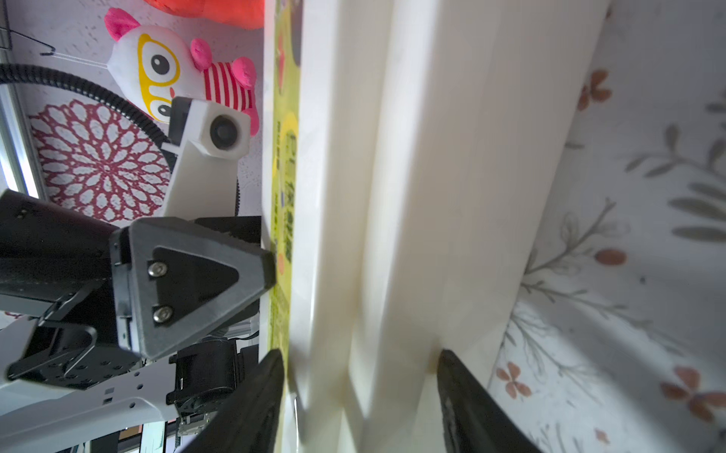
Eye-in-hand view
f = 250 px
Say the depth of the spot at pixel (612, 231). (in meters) 0.087 meters
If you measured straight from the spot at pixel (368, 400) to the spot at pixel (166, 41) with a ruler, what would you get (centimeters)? 47.2 centimeters
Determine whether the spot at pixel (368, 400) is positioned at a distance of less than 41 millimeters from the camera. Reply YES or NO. NO
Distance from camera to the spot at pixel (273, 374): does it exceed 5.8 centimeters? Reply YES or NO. YES
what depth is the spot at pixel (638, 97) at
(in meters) 0.082 meters
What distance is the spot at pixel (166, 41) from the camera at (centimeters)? 34.7 centimeters
